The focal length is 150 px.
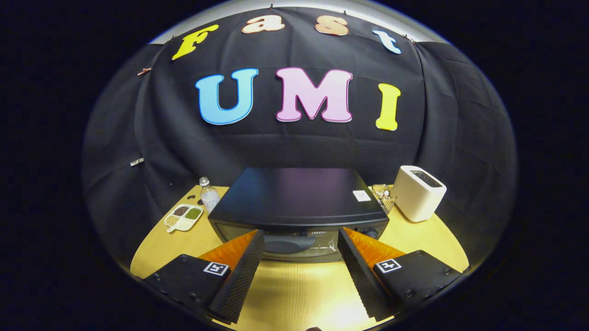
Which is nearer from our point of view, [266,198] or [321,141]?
[266,198]

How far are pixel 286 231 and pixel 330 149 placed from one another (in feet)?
2.107

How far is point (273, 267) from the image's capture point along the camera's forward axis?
0.924 ft

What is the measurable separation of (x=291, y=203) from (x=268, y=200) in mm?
43

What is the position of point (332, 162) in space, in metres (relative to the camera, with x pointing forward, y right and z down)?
(0.814, 0.187, -0.061)

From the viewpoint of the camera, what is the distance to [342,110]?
0.691 metres

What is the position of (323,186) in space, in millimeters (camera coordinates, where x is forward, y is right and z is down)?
(309, 51, 35)

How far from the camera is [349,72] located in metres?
0.594

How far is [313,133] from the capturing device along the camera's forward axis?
741mm

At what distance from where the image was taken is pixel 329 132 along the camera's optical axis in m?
0.742

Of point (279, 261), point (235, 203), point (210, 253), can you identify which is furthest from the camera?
point (279, 261)

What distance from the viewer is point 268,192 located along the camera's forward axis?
11.38 inches

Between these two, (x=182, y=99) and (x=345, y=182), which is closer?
(x=345, y=182)

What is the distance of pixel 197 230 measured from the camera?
14.67 inches

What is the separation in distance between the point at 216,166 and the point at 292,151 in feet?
1.498

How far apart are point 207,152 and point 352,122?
0.820m

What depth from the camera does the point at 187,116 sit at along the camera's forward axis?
2.086ft

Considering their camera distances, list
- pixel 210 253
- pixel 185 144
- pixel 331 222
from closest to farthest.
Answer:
pixel 210 253
pixel 331 222
pixel 185 144

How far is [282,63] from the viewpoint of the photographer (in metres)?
0.565

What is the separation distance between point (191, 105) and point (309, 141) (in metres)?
0.728

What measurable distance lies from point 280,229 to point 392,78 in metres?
1.028

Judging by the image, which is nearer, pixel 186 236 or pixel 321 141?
pixel 186 236

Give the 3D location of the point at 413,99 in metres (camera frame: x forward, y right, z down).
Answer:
(0.656, 0.752, -0.544)
